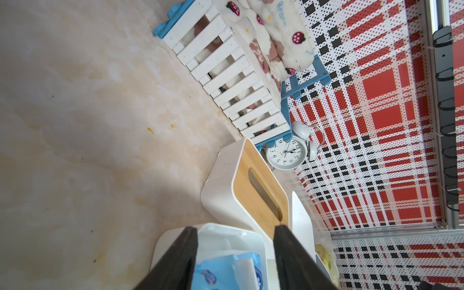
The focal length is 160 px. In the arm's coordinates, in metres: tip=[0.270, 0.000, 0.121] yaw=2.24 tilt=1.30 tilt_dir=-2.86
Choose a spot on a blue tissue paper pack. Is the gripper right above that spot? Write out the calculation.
Blue tissue paper pack: pixel (213, 274)
Going straight down, the gripper lands at: (134, 249)
Gap right in the picture ≈ 0.048 m
Gap up in the picture ≈ -0.018 m
Picture right, in the arm's axes = (cos(yaw), sin(yaw)) = (cos(2.24), sin(2.24)) = (-0.620, 0.784)
Picture up, in the arm's axes = (-sin(yaw), cos(yaw)) = (-0.784, -0.620)
Move = gap right × picture right + gap up × picture up = 0.048 × (-0.620, 0.784) + (-0.018) × (-0.784, -0.620) = (-0.016, 0.049) m
Goal = tip + move = (0.270, 0.000) + (-0.016, 0.049) = (0.254, 0.049) m
Distance to move = √((-0.016)² + 0.049²) = 0.052 m
Lined up (within 0.02 m)? 0.052 ≥ 0.02, so no
